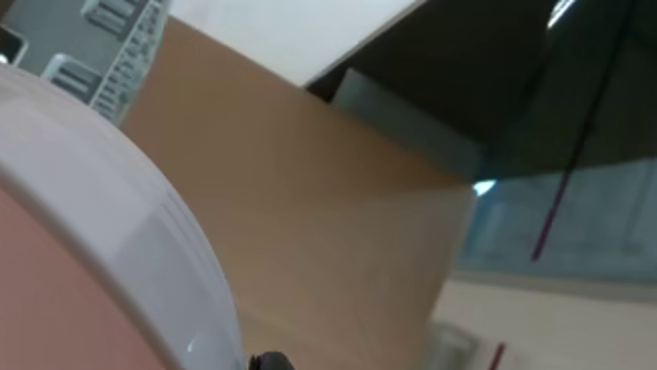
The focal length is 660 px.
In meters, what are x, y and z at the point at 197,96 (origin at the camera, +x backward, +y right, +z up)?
(-1.162, -0.240, 0.161)

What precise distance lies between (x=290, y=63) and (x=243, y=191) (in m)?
0.24

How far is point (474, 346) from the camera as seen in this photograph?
10.933ft

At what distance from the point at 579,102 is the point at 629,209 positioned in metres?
0.52

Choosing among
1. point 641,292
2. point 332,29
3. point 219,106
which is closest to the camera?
point 332,29

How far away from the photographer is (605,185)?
273.3 centimetres

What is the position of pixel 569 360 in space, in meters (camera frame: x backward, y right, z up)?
(-2.732, 0.912, -0.677)

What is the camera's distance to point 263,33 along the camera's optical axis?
3.538 feet

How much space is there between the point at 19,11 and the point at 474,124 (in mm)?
1121

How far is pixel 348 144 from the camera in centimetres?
128.7

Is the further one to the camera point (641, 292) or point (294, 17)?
point (641, 292)

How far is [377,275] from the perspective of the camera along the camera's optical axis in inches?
51.39

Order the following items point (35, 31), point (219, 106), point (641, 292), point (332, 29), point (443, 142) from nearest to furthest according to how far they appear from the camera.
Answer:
point (35, 31), point (332, 29), point (219, 106), point (443, 142), point (641, 292)

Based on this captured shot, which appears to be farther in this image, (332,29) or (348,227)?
(348,227)

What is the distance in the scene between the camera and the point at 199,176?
1.16m

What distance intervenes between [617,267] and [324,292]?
5.618 feet

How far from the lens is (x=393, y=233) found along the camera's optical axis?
1.32m

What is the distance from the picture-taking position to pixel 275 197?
122.0 centimetres

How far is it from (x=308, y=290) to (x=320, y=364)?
0.462 ft

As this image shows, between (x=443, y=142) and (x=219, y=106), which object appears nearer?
(x=219, y=106)

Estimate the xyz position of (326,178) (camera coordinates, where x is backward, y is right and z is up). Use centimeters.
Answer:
(-126.3, -1.0, 1.2)

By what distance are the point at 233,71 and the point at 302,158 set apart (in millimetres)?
208

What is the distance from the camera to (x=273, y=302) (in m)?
1.21
